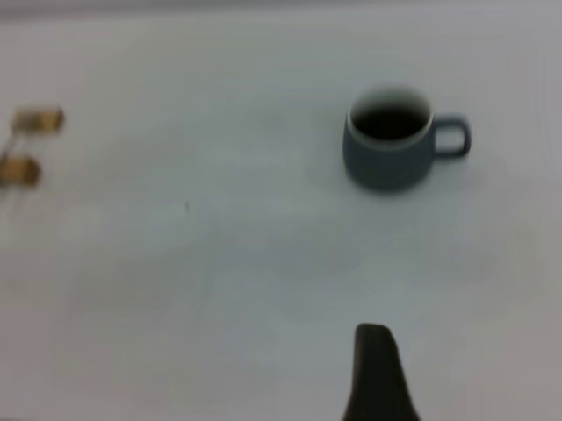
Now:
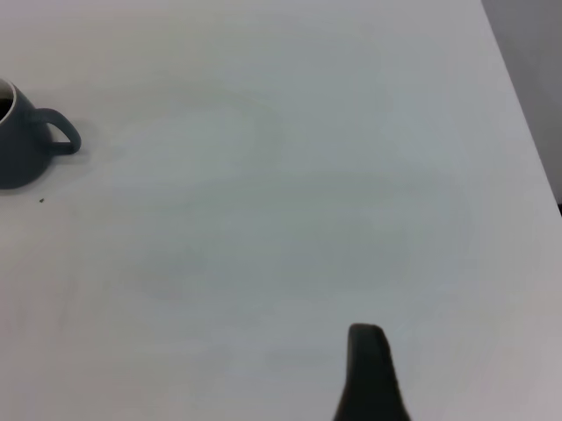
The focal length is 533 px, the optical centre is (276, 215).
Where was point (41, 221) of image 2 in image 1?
[182, 235]
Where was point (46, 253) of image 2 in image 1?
[184, 266]
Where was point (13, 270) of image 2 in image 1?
[155, 278]
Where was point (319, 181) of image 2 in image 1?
[454, 221]
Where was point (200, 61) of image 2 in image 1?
[340, 89]
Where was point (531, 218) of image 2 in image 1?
out of view
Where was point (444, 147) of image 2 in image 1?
out of view
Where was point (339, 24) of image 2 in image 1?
[488, 55]
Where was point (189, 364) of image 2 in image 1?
[308, 394]
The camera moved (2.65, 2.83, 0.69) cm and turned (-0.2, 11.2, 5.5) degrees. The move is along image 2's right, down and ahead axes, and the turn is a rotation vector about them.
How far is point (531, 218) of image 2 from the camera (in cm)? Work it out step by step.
Match in image 1: out of view, so can't triangulate
Estimated depth ≈ 55.1 cm
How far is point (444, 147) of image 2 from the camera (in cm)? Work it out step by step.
Match in image 1: out of view, so can't triangulate
Estimated depth ≈ 59.5 cm
